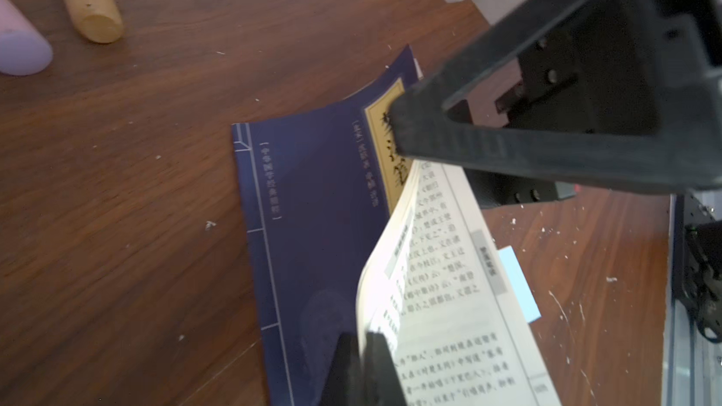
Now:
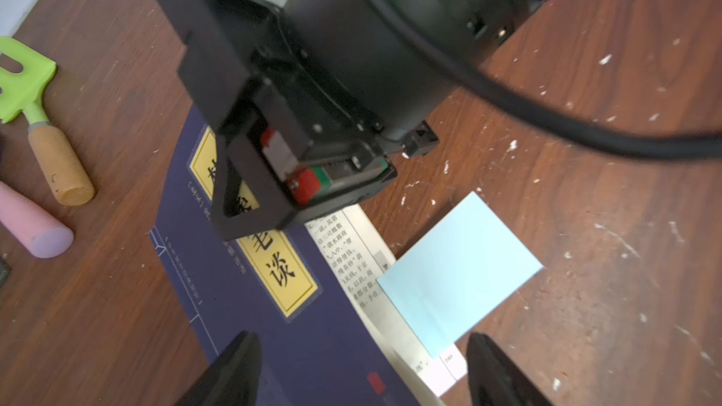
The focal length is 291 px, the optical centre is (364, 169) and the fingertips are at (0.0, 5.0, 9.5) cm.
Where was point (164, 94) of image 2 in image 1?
[250, 11]
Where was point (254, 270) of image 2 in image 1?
[387, 209]
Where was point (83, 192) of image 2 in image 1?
[112, 30]
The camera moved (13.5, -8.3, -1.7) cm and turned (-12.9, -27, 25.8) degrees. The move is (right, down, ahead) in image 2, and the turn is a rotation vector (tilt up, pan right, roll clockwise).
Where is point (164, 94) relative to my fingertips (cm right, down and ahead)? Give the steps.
Match in image 1: (250, 11)
Lens distortion: small
Without the rotation = (250, 11) rotated by (12.9, 27, -25.8) degrees = (312, -18)
Disparity in x = 312 - 164 = 148 px
Pixels from centre = 312 - 364 = -52 px
Depth = (focal length · move right - pixels from centre · move ahead) / disparity = (291 · 13.5 - (-52) · (-1.7)) / 148 = (3928.5 - 88.4) / 148 = 3840.1 / 148 = 25.9 cm
Right of the camera ≈ -17.8 cm
Down from the camera ≈ -6.3 cm
From the fingertips = (right, down, depth) - fingertips = (-17.8, -6.3, 25.9) - (0.0, 5.0, 9.5) = (-17.8, -11.3, 16.4) cm
If I closed now, would that point be between the fingertips? no
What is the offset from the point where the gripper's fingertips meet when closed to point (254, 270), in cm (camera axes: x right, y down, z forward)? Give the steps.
Match in image 1: (387, 209)
Lens distortion: small
Without the rotation = (387, 209) rotated by (12.9, 27, -25.8) degrees = (541, 94)
Disparity in x = 541 - 254 = 287 px
Pixels from centre = 541 - 364 = 177 px
Depth = (focal length · move right - pixels from centre · move ahead) / disparity = (291 · 13.5 - 177 · (-1.7)) / 287 = (3928.5 - (-300.9)) / 287 = 4229.4 / 287 = 14.7 cm
Right of the camera ≈ -5.5 cm
Down from the camera ≈ 4.8 cm
From the fingertips = (right, down, depth) - fingertips = (-5.5, 4.8, 14.7) - (0.0, 5.0, 9.5) = (-5.5, -0.2, 5.2) cm
If I closed now, would that point be between the fingertips? no
